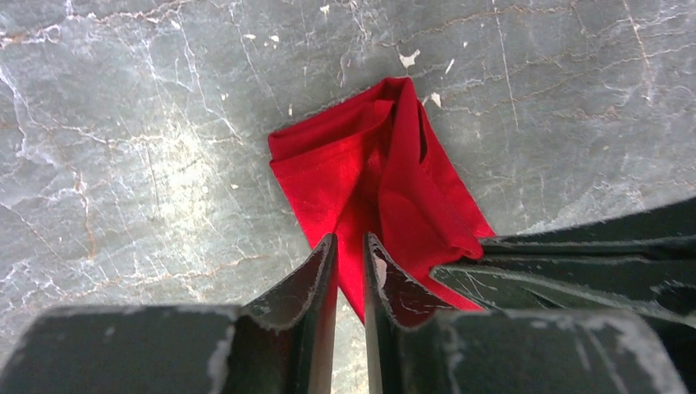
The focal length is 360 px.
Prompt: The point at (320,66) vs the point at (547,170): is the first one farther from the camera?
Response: no

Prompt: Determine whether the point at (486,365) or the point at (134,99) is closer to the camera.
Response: the point at (486,365)

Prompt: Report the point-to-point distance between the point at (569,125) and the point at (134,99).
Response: 9.1 inches

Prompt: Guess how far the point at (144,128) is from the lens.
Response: 6.2 inches

